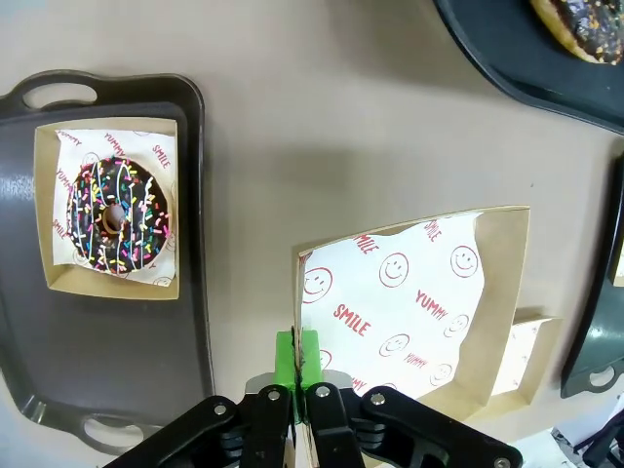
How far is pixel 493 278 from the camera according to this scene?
18.6 cm

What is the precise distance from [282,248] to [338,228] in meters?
0.05

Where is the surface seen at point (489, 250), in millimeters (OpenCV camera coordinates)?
(105, 5, 184)

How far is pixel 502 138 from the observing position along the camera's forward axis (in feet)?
1.04

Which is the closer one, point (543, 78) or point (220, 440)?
point (220, 440)

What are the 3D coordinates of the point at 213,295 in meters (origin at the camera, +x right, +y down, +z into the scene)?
(-0.088, 0.052, 0.325)

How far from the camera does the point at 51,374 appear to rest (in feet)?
1.07

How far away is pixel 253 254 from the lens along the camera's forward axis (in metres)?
0.32

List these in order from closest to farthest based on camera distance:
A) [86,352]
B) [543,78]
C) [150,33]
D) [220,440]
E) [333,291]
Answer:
[220,440] → [333,291] → [150,33] → [543,78] → [86,352]

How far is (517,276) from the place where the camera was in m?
0.17

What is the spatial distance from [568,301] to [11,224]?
68.7 cm

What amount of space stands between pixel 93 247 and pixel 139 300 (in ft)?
0.28

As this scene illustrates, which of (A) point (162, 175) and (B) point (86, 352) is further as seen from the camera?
(B) point (86, 352)

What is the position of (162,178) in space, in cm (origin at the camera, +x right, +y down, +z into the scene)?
(-11.2, -4.8, 25.8)

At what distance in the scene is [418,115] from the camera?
30.1 cm

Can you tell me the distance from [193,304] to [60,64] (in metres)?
0.27

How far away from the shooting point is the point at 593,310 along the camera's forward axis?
14.46 inches

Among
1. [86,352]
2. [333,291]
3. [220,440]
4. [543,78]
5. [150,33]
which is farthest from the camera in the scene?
[86,352]

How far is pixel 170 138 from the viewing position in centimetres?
25.9

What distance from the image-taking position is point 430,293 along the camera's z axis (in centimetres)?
18.0

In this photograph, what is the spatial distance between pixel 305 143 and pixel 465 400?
0.778 feet

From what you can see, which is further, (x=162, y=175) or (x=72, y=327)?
(x=72, y=327)

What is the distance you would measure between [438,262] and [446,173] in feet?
0.57
